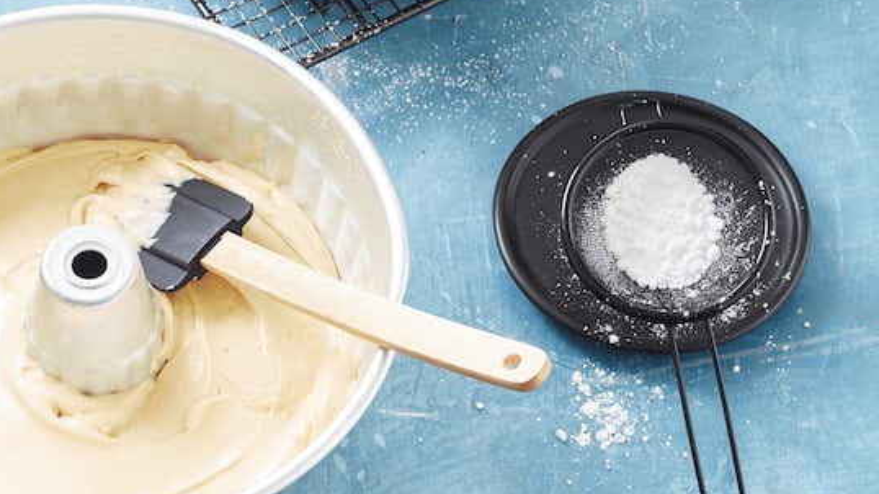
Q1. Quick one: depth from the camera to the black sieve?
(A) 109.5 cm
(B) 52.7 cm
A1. (A) 109.5 cm

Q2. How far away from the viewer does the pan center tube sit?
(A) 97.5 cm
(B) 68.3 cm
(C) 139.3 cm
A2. (A) 97.5 cm

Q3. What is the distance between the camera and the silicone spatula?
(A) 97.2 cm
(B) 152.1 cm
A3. (A) 97.2 cm

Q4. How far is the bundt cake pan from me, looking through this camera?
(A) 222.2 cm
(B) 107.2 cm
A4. (B) 107.2 cm

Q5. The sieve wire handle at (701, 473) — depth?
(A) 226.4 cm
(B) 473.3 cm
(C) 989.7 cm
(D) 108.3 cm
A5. (D) 108.3 cm

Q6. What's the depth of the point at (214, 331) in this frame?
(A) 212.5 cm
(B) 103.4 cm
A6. (B) 103.4 cm

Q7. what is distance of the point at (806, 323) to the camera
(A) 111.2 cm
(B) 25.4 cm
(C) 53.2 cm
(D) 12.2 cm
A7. (A) 111.2 cm

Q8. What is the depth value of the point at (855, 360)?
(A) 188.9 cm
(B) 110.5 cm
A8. (B) 110.5 cm

